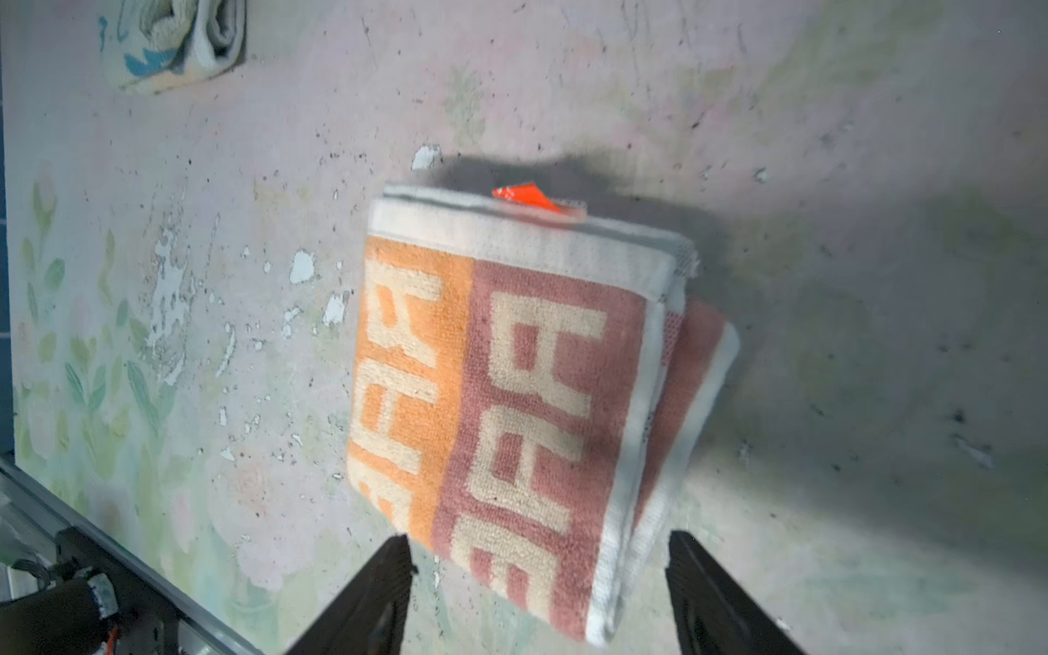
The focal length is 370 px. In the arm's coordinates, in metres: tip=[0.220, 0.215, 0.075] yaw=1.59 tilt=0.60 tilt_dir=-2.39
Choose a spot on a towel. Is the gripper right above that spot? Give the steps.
Towel: pixel (540, 369)
Spot straight below the gripper: (572, 496)
Error right in the image: about -0.011 m
Error up in the image: about 0.040 m
Image right, in the arm's axes = (cos(yaw), sin(yaw)) = (cos(1.59), sin(1.59)) = (-0.019, 1.000)
Image up, in the arm's axes = (-sin(yaw), cos(yaw)) = (-1.000, -0.019)
Move = error right * image right + error up * image up = -0.011 * (-0.019, 1.000) + 0.040 * (-1.000, -0.019) = (-0.040, -0.012) m
Target = tip + move = (0.220, 0.215) + (-0.040, -0.012) = (0.180, 0.203) m
Distance to move = sqrt((-0.040)^2 + (-0.012)^2) = 0.042 m
Lined up (within 0.02 m)? 0.042 >= 0.02, so no
